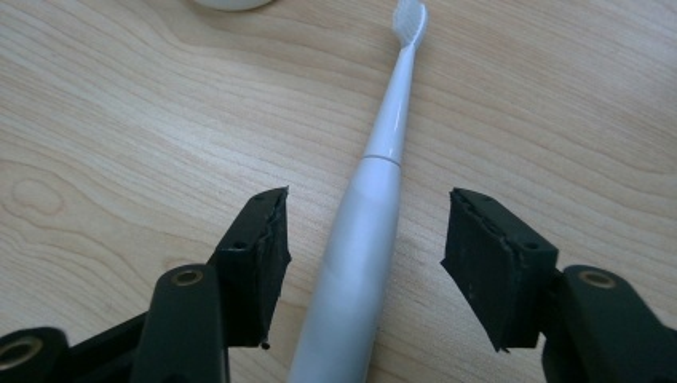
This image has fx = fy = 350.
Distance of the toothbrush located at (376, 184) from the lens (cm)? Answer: About 12.7 cm from the camera.
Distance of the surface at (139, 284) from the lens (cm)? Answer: About 13.6 cm from the camera.
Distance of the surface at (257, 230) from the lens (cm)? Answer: About 7.7 cm from the camera.
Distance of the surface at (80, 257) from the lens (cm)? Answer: About 14.0 cm from the camera.
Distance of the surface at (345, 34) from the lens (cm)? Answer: About 17.0 cm from the camera.
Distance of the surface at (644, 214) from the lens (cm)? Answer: About 14.3 cm from the camera.
